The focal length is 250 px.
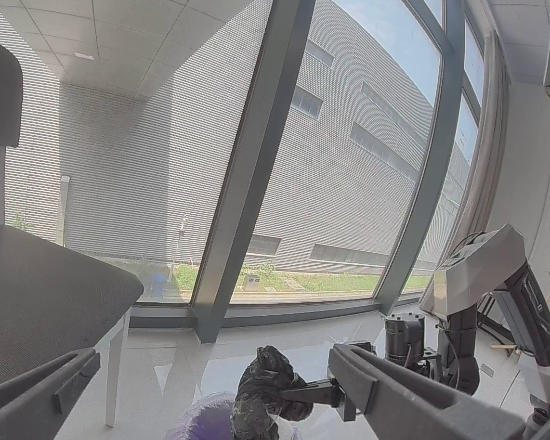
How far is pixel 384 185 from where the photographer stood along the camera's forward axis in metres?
1.48

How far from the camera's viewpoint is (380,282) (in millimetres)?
1847

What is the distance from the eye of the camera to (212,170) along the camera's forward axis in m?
0.85

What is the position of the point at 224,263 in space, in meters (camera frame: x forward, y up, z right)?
(0.812, -0.144, -0.163)

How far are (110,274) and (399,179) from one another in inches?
65.75

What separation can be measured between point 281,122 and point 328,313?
3.639 ft

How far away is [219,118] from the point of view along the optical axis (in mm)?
805

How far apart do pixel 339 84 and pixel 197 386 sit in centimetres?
130.1

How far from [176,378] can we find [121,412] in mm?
214

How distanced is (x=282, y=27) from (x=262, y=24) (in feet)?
0.35

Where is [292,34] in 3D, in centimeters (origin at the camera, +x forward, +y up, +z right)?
(70.4, 58.2, 8.3)

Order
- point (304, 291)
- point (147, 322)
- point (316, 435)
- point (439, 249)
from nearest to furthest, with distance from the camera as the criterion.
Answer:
point (316, 435), point (147, 322), point (304, 291), point (439, 249)

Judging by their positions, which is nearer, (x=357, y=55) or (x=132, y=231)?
(x=132, y=231)

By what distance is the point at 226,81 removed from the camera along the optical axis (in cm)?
77.9

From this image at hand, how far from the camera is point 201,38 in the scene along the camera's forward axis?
26.93 inches

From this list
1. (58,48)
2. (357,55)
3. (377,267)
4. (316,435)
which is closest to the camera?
(58,48)

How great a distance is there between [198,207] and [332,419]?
87.4 cm

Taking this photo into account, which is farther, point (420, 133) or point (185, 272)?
point (420, 133)

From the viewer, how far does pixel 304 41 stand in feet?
2.42

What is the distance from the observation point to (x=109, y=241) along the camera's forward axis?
0.70 meters

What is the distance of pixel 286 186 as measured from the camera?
3.471 feet

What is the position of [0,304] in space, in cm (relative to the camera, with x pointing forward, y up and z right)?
(16.2, -9.8, -30.2)
